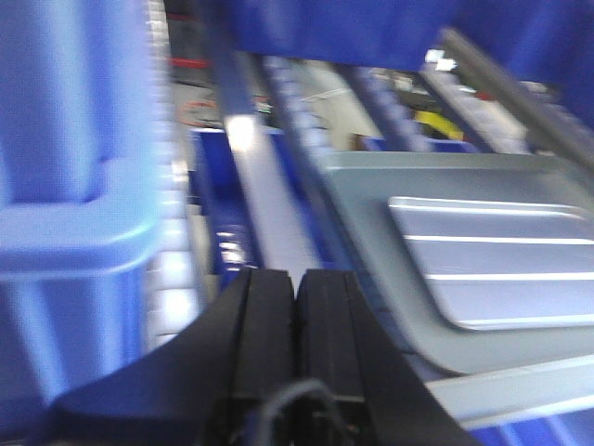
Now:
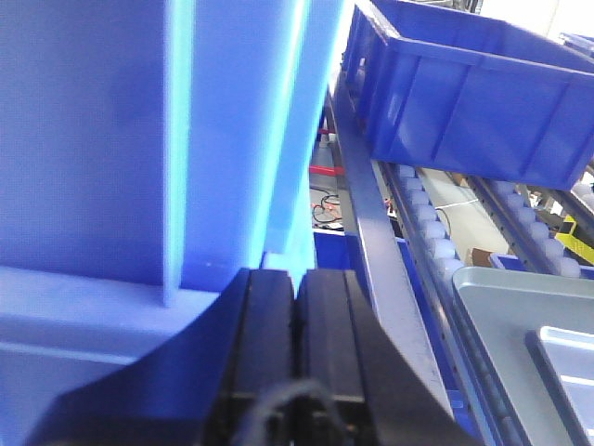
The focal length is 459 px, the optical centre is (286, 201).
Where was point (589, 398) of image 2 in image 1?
[436, 250]
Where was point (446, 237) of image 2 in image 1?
[315, 126]
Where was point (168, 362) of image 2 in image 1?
on the gripper
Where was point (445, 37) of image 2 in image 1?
out of view
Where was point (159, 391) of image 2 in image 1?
on the gripper
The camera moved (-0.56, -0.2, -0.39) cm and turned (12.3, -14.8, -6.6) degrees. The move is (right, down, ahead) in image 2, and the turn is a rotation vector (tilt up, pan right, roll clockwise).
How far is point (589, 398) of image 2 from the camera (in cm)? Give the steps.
Match in image 1: (436, 250)
Lens distortion: small
Corrected for the turn = (436, 250) rotated by (-12.3, 14.8, 6.6) degrees = (582, 397)
Disparity in x = 582 - 589 = -7 px, too small to triangulate
Estimated depth ≈ 37.8 cm
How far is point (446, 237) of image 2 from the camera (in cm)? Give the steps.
Match in image 1: (315, 126)
Lens distortion: small
Corrected for the turn = (315, 126) rotated by (-12.3, 14.8, 6.6) degrees = (441, 235)
Disparity in x = 441 - 446 = -5 px, too small to triangulate
Estimated depth ≈ 56.4 cm
